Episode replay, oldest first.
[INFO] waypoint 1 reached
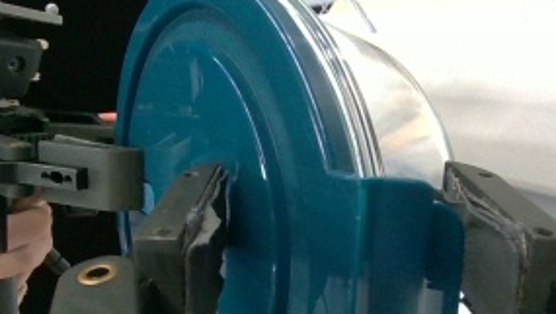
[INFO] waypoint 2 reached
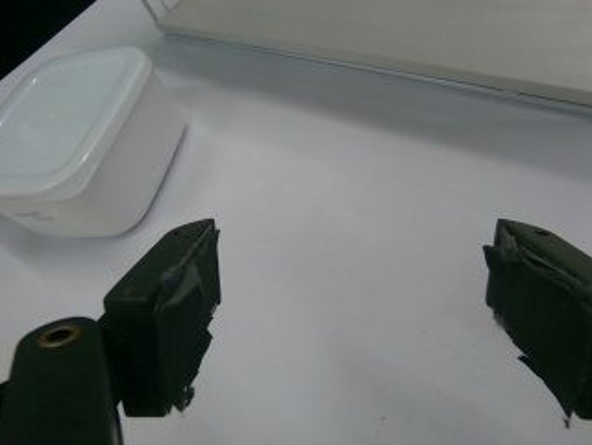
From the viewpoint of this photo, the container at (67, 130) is 24.9 centimeters away.
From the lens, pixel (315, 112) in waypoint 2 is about 28.2 centimeters away.
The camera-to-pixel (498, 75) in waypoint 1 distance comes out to 35.5 centimeters.
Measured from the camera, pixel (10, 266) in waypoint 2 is 29.7 centimeters away.
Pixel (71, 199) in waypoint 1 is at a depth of 17.4 centimeters.
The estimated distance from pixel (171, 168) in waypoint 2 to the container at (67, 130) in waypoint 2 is 7.0 centimeters.
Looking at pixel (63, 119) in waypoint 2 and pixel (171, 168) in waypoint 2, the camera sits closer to pixel (63, 119) in waypoint 2.
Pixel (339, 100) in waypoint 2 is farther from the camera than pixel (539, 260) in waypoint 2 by 20.2 centimeters.
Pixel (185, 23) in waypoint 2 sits 38.1 centimeters from the camera.
